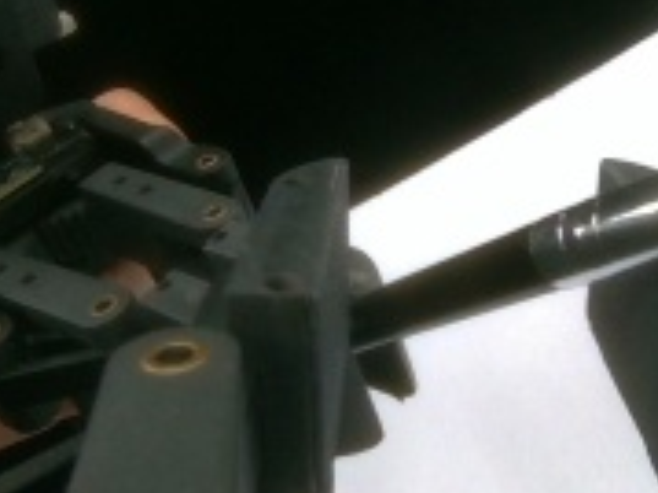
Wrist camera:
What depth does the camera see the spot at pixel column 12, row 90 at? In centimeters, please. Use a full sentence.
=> The spot at pixel column 12, row 90 appears at a camera distance of 18.2 centimeters.
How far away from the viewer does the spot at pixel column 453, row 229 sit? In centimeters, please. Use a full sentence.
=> The depth of the spot at pixel column 453, row 229 is 40.9 centimeters.
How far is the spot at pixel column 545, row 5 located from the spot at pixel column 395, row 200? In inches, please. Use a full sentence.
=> The spot at pixel column 395, row 200 lies at a distance from the spot at pixel column 545, row 5 of about 30.5 inches.
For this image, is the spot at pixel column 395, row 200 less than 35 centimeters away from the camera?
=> No.
